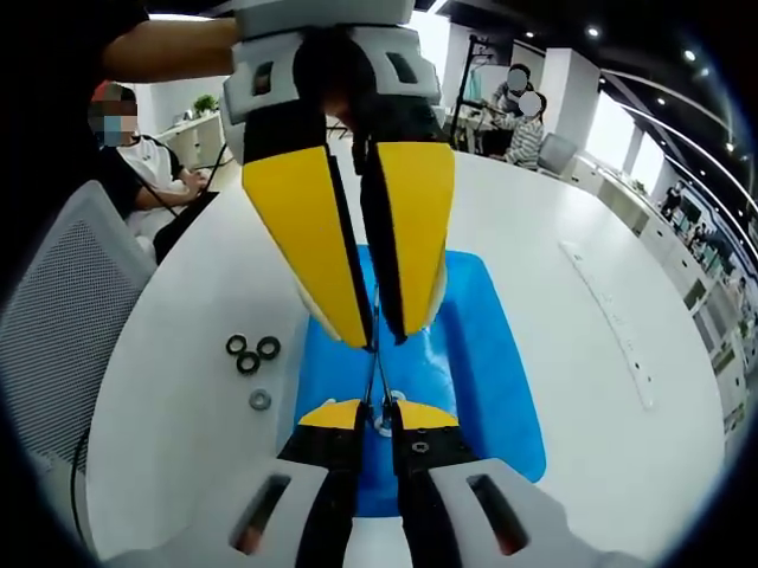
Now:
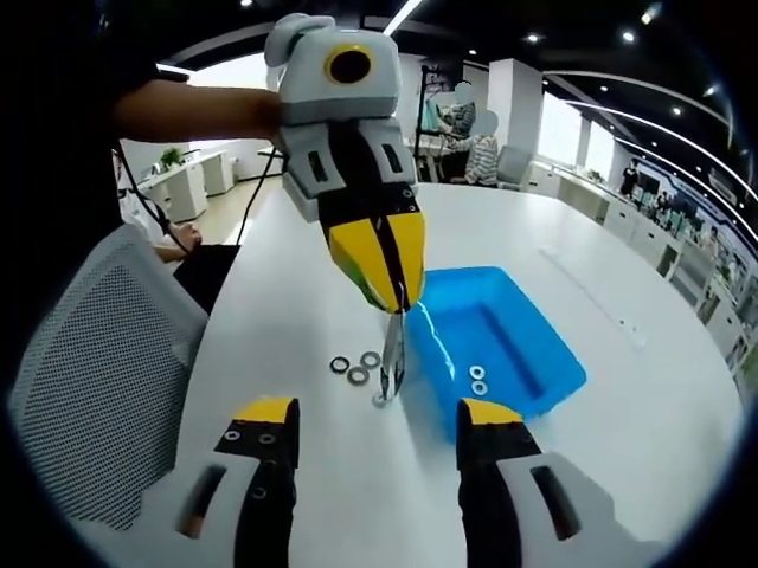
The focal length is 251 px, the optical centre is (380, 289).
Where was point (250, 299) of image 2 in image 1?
[196, 256]
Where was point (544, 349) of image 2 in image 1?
[508, 400]
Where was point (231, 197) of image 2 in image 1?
hidden
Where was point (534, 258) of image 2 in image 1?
[551, 255]
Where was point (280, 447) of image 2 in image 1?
on the gripper
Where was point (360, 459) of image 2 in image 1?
[221, 460]
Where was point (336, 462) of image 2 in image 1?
[200, 453]
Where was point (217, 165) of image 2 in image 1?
hidden
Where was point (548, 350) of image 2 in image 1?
[513, 406]
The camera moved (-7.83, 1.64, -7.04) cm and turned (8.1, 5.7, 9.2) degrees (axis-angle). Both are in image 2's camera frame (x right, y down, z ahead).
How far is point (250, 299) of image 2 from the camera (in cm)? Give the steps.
Same point in image 1: (196, 256)
Lens distortion: too large to triangulate
Estimated depth ~ 28.5 cm
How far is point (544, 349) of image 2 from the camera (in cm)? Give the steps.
Same point in image 1: (508, 400)
Lens distortion: too large to triangulate
Estimated depth ~ 19.6 cm
